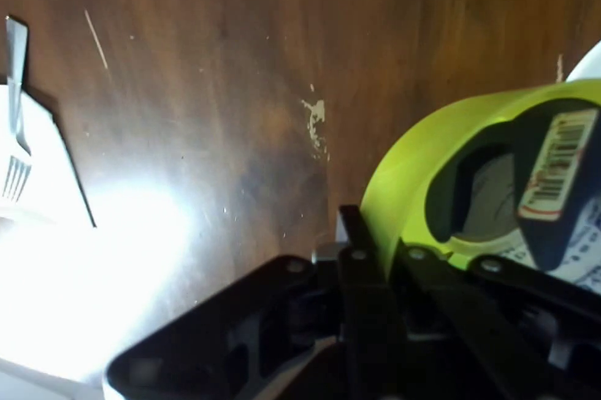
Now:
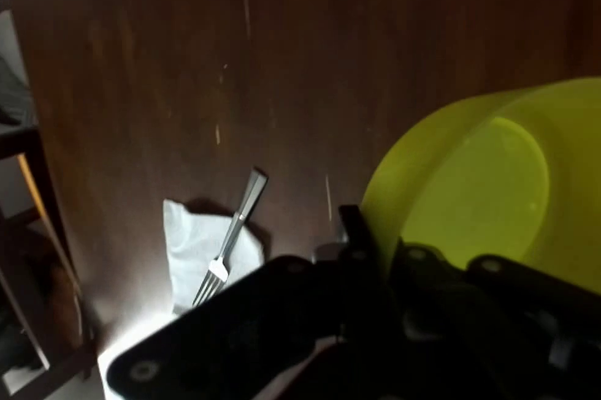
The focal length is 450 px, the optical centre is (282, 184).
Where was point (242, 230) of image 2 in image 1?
[22, 97]
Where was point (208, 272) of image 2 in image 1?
[11, 158]
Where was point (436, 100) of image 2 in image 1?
out of view
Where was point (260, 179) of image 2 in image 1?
[21, 29]
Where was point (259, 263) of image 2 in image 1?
[53, 135]
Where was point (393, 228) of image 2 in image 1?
on the gripper
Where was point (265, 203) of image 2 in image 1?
[35, 58]
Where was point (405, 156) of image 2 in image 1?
moved
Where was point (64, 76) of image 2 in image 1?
out of view
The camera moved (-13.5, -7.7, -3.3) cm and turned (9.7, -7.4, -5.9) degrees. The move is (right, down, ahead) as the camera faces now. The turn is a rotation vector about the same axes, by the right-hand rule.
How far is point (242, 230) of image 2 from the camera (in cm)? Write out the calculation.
In image 1: (22, 97)
Lens distortion: small
Corrected for the turn = (22, 97) rotated by (-9.7, 7.4, 5.9) degrees = (105, 156)
Shift in x = 105 - 242 = -137 px
Pixels from centre = 105 - 282 = -177 px
Depth = (focal length × move right - pixels from centre × move ahead) / shift = (450 × (-13.5) - (-177) × (-3.3)) / (-137) = (-6075 - 584.1) / (-137) = -6659.1 / (-137) = 48.6 cm
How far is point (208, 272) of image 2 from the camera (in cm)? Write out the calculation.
In image 1: (11, 158)
Lens distortion: small
Corrected for the turn = (11, 158) rotated by (-9.7, 7.4, 5.9) degrees = (85, 210)
Shift in x = 85 - 208 = -123 px
Pixels from centre = 85 - 282 = -197 px
Depth = (focal length × move right - pixels from centre × move ahead) / shift = (450 × (-13.5) - (-197) × (-3.3)) / (-123) = (-6075 - 650.1) / (-123) = -6725.1 / (-123) = 54.7 cm
